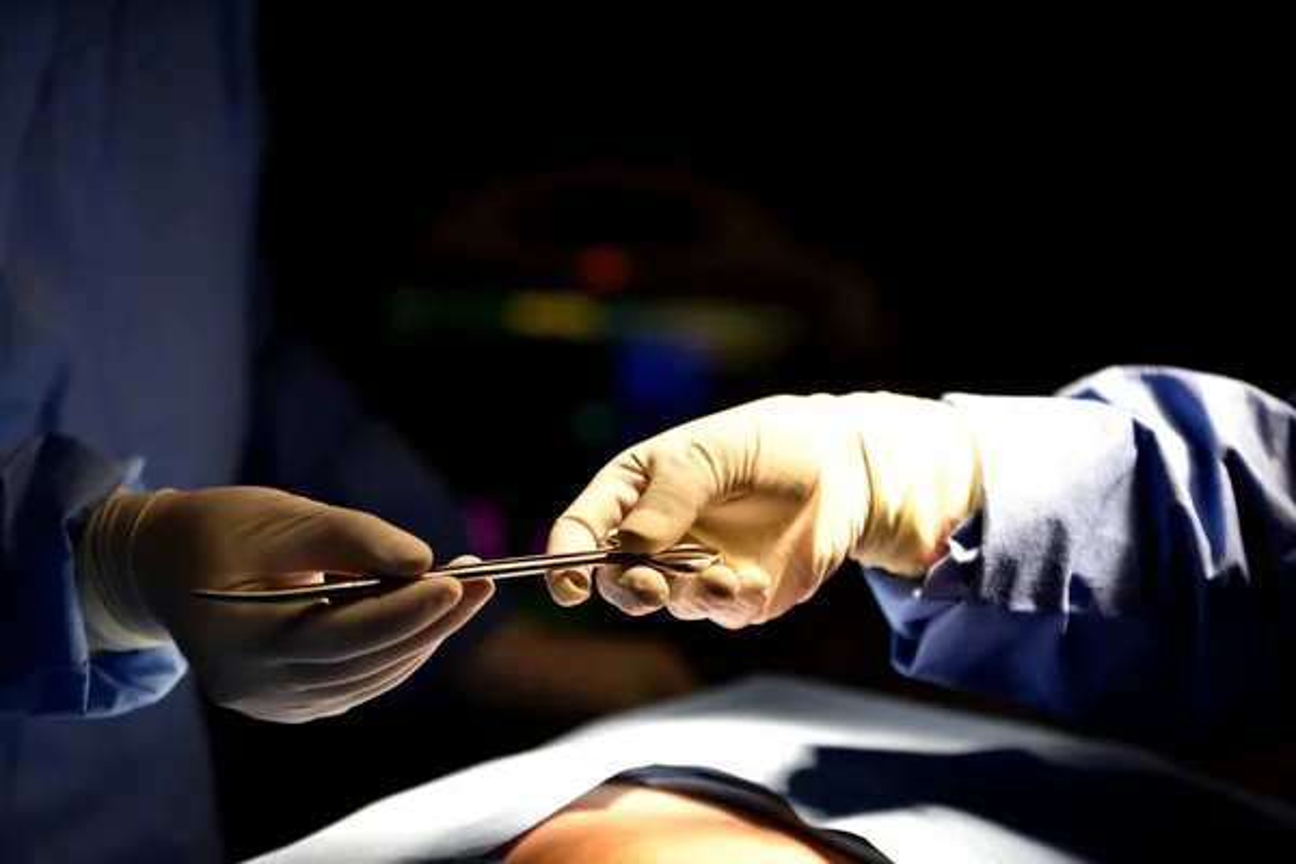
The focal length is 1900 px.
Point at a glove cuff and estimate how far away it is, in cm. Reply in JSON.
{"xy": [912, 478], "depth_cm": 77.2}
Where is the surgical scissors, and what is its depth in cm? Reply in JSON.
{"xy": [480, 569], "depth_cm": 62.5}
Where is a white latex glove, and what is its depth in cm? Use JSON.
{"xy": [774, 502], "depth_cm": 73.8}
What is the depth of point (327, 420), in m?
0.702
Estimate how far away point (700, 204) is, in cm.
85.6
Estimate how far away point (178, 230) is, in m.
0.704
